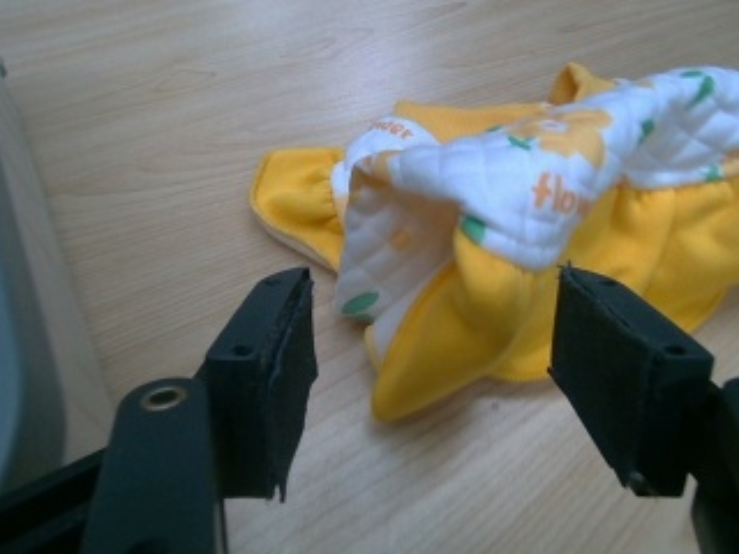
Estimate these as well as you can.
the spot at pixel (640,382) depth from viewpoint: 7.1cm
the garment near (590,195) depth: 12.6cm
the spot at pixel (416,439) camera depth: 16.4cm
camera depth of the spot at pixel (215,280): 19.5cm
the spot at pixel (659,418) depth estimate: 7.0cm
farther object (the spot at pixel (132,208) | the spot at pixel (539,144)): the spot at pixel (132,208)
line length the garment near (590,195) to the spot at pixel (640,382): 6.8cm
